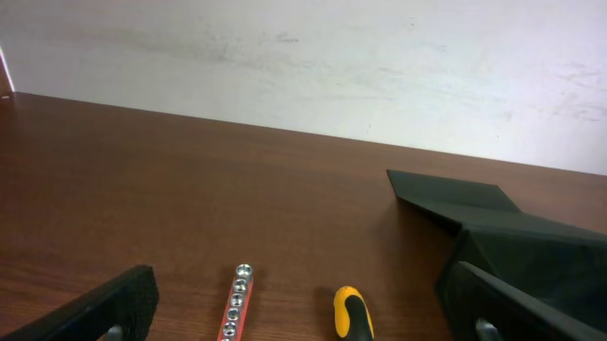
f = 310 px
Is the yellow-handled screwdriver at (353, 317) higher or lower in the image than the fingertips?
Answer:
Lower.
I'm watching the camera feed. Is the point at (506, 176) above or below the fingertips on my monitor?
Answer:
Above.
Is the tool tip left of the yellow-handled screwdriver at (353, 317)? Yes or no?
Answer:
Yes.
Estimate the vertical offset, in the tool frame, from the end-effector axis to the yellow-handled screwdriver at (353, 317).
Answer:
13.9 cm down.
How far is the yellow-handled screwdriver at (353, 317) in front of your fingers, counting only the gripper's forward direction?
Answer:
About 9.6 cm.
